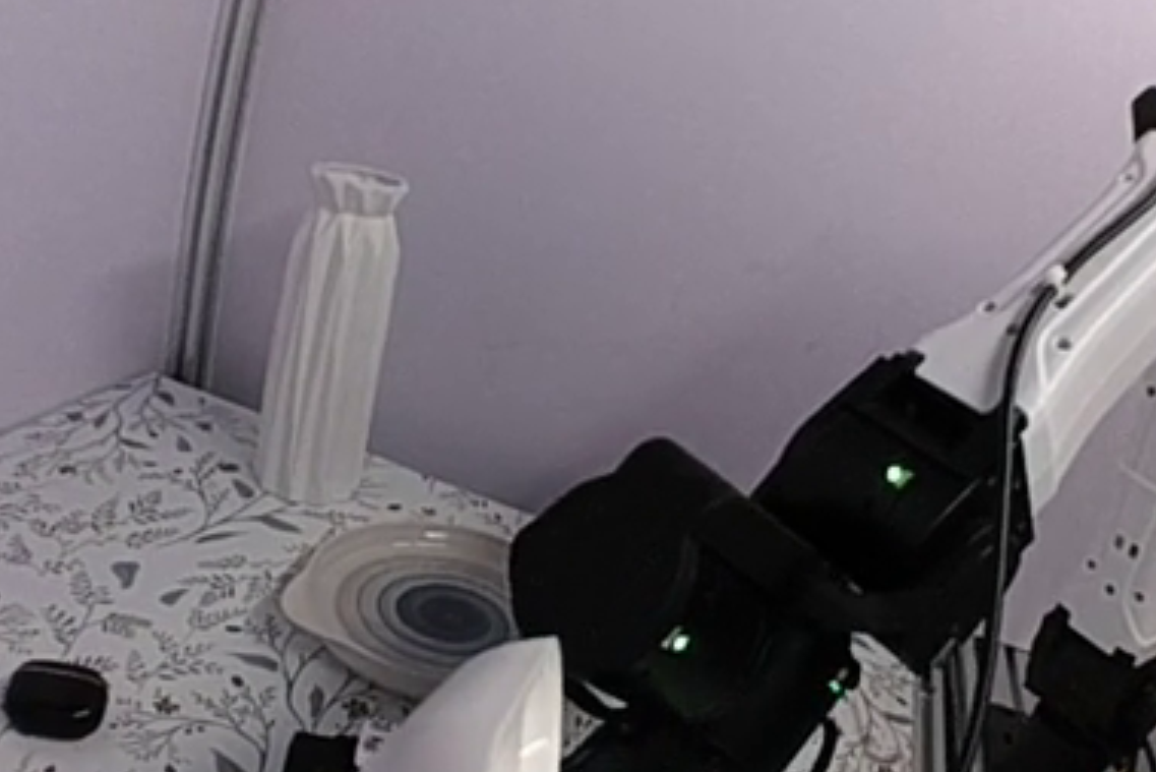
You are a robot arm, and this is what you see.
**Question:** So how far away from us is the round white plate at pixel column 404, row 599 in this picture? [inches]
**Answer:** 25.2 inches

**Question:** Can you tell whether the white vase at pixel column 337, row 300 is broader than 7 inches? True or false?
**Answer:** False

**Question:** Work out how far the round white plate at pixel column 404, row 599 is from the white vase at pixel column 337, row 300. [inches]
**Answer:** 8.2 inches

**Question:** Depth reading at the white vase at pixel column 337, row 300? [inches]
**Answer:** 26.7 inches

